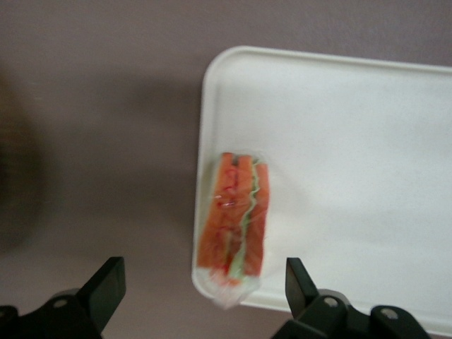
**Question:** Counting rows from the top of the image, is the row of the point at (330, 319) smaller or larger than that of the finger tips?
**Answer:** larger

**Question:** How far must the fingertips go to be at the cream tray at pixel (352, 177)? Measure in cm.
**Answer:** 16.8

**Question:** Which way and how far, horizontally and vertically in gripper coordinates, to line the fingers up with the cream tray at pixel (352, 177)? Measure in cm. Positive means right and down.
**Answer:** [13.0, -3.2]

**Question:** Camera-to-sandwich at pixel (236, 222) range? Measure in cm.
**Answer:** 20.3

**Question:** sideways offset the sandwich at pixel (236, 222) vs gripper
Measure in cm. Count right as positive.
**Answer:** 1.8

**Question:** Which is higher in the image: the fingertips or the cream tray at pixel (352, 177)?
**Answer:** the cream tray at pixel (352, 177)

